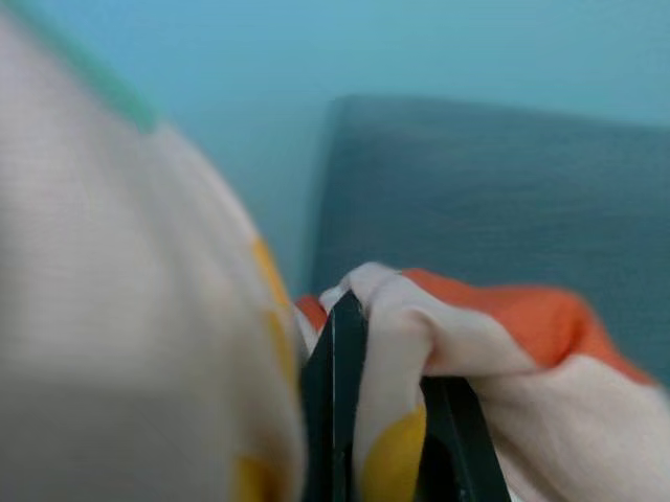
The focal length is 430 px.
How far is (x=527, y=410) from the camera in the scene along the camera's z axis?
0.070 metres

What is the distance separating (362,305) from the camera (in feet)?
0.267

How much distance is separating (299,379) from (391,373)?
1.8cm

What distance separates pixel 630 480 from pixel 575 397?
1.4cm

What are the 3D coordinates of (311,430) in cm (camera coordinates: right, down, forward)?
(-0.4, 2.9, 6.6)

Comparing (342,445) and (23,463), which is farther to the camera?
(23,463)

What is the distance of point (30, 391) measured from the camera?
103 mm

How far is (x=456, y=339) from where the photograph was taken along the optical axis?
0.221 feet

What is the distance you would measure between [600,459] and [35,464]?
4.30 inches

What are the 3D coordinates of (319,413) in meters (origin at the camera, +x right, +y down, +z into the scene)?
(-0.002, 0.026, 0.067)

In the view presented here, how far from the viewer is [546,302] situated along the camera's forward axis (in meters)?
0.075

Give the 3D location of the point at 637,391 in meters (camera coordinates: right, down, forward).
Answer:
(0.049, 0.024, 0.069)

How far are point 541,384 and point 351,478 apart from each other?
0.034m

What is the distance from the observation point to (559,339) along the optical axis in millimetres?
71

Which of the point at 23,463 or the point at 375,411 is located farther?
the point at 23,463

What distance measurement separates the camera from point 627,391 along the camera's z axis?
6.9cm

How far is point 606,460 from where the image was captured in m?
0.067

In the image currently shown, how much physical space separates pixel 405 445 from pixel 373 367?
1.2cm

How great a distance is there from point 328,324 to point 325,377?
10 mm

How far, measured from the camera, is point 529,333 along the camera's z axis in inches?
2.76
